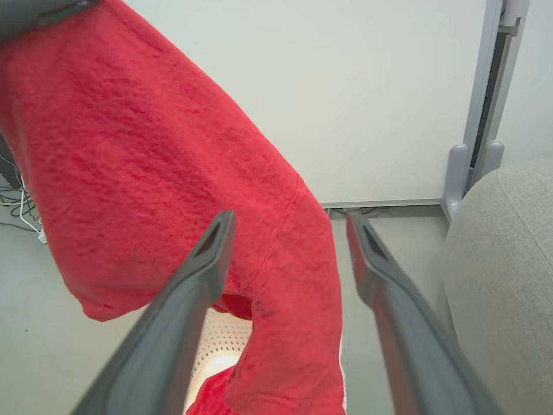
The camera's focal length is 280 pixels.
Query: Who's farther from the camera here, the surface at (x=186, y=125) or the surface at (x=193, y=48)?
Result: The surface at (x=193, y=48)
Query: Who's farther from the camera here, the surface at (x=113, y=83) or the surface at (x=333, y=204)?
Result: The surface at (x=333, y=204)
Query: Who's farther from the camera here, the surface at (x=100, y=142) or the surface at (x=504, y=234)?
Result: The surface at (x=504, y=234)
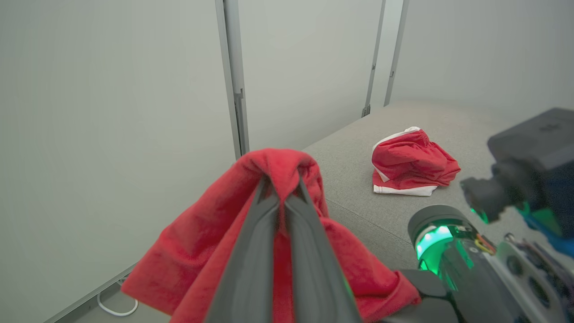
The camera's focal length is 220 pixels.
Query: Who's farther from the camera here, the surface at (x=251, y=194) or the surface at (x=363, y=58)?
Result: The surface at (x=363, y=58)
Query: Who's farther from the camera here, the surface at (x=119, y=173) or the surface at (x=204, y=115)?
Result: The surface at (x=204, y=115)
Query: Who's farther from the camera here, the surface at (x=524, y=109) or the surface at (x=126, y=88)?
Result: The surface at (x=524, y=109)
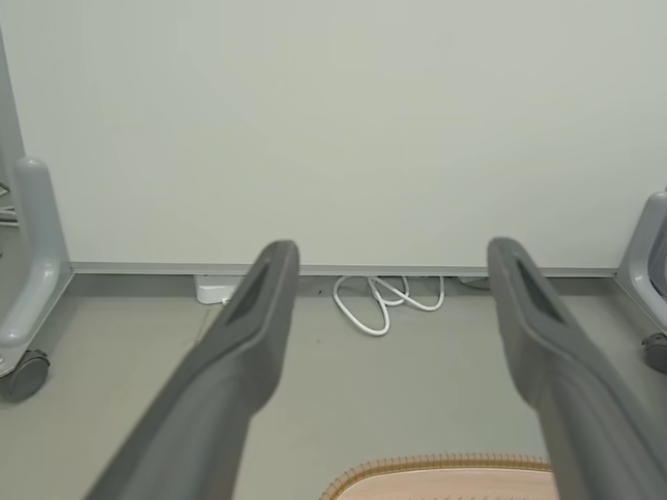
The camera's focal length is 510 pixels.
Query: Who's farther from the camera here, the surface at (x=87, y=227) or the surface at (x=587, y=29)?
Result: The surface at (x=87, y=227)
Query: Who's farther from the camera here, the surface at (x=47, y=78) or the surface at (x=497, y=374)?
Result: The surface at (x=497, y=374)
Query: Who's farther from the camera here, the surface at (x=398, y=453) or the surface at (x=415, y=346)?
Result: The surface at (x=415, y=346)
